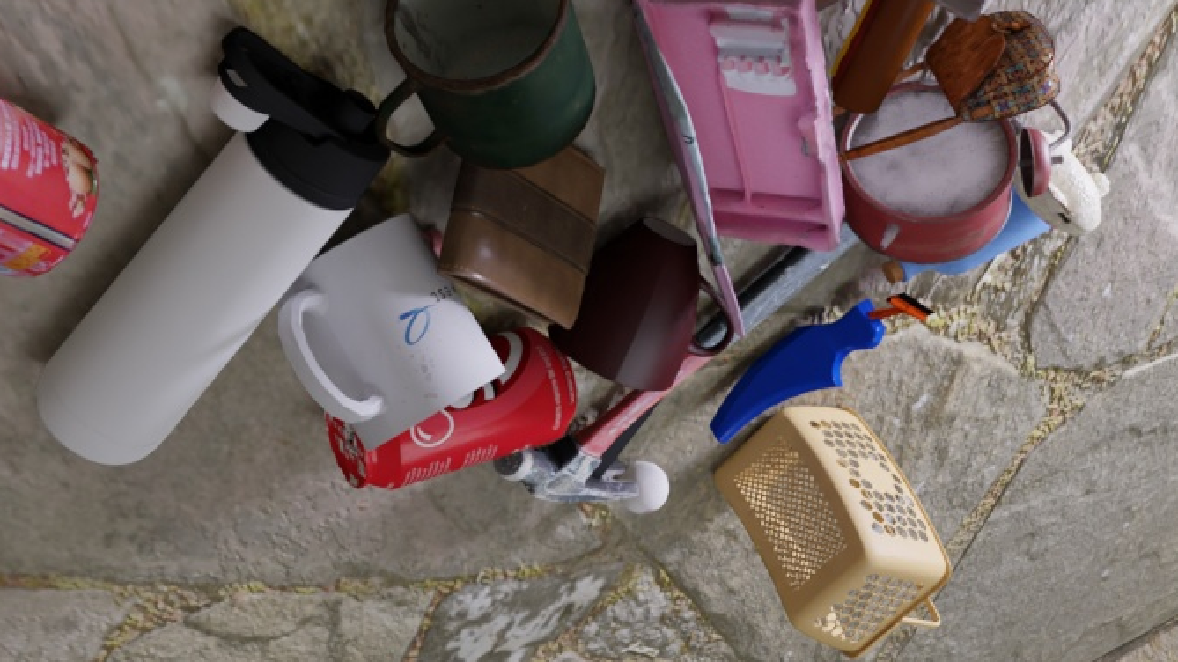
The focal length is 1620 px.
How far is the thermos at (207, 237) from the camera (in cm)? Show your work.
Edges: (312, 72), (98, 464)
Actual span across the line of sight ≈ 21.4 cm
Apparent span = √((312 − 98)² + (464 − 72)²) = 447 px
Distance = focal length × actual span / apparent span = 1620 × 21.4 / 447 = 77.6 cm
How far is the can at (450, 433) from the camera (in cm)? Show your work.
Edges: (329, 447), (575, 376)
Actual span across the line of sight ≈ 15.6 cm
Apparent span = √((575 − 329)² + (447 − 376)²) = 256 px
Distance = focal length × actual span / apparent span = 1620 × 15.6 / 256 = 98.7 cm
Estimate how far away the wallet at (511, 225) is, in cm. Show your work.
Edges: (566, 147), (566, 327)
Actual span across the line of sight ≈ 9.7 cm
Apparent span = 327 − 147 = 180 px
Distance = focal length × actual span / apparent span = 1620 × 9.7 / 180 = 87.3 cm
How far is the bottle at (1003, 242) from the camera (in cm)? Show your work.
Edges: (891, 278), (1023, 200)
Actual span across the line of sight ≈ 11.3 cm
Apparent span = √((1023 − 891)² + (278 − 200)²) = 153 px
Distance = focal length × actual span / apparent span = 1620 × 11.3 / 153 = 119.6 cm
